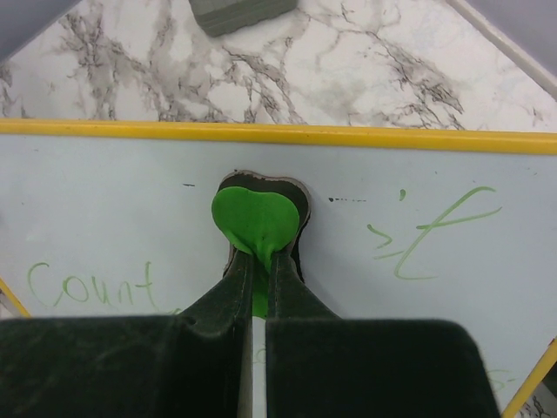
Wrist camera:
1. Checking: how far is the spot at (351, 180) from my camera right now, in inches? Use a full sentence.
The spot at (351, 180) sits 5.2 inches from the camera.
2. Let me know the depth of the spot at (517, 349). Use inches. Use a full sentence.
The spot at (517, 349) appears at a camera distance of 6.6 inches.
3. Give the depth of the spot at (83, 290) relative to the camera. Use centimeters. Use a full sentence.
Along the camera's viewing axis, the spot at (83, 290) is 21.8 centimeters out.
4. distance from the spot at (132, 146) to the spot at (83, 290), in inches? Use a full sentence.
From the spot at (132, 146) to the spot at (83, 290) it is 4.9 inches.
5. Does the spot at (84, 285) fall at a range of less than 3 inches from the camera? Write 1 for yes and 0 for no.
0
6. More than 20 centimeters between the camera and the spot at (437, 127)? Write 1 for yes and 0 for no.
1
